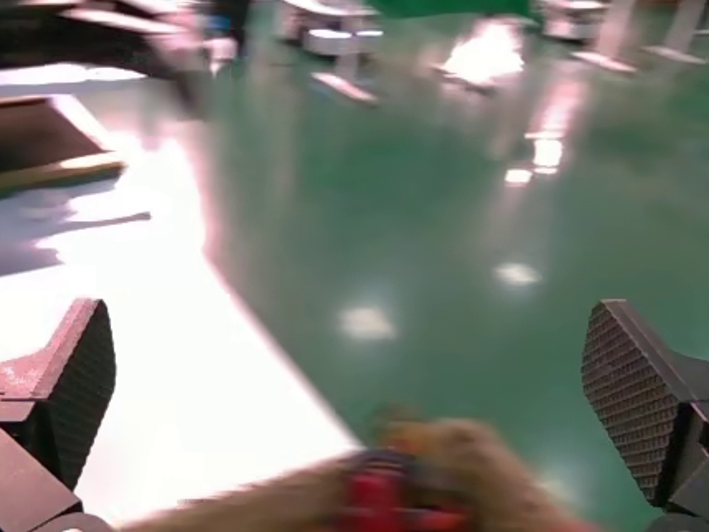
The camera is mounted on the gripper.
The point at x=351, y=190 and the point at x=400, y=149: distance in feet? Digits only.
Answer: 1.5
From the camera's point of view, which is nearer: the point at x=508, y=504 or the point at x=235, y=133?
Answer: point at x=508, y=504
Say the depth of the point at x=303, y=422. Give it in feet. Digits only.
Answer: 2.6
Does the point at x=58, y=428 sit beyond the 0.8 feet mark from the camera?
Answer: No.
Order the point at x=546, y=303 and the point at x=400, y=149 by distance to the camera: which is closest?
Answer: point at x=546, y=303
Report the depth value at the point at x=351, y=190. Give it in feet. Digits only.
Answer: 8.6
